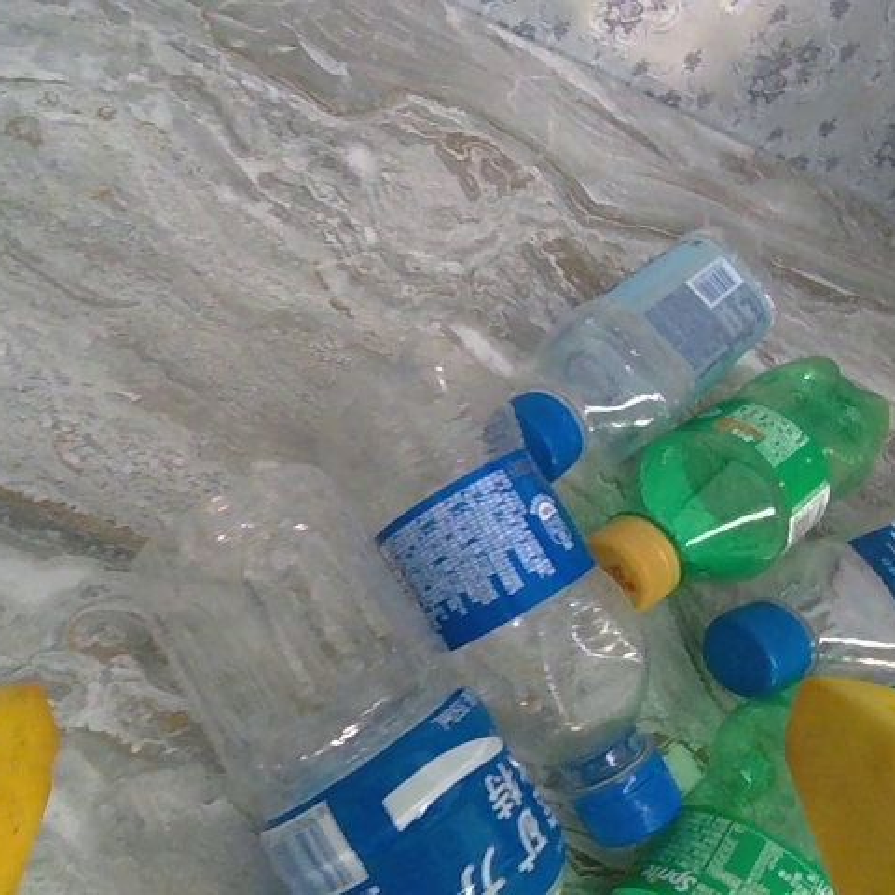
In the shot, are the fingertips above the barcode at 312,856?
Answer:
yes
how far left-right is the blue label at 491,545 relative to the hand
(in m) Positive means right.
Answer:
0.021
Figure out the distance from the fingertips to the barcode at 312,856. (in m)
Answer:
0.087
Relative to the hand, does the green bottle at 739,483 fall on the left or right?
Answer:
right
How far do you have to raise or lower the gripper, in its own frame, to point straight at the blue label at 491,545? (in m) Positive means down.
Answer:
0.041
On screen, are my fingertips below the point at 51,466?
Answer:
yes
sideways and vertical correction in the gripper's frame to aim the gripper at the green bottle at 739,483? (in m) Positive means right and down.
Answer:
(0.111, 0.047)
